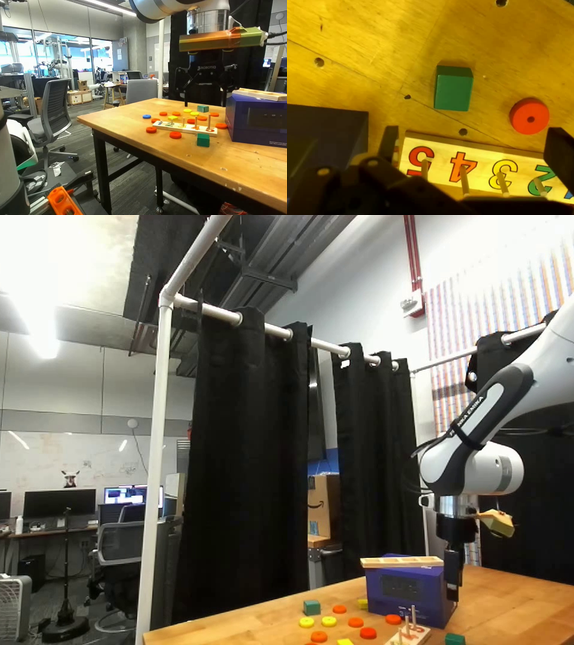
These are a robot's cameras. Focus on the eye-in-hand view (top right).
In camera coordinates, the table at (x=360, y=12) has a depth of 24 centimetres.
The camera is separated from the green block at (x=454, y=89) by 24 centimetres.
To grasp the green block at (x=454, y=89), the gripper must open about 3 centimetres.
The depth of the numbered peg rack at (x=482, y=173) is 29 centimetres.
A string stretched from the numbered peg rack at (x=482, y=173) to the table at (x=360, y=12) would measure 20 centimetres.
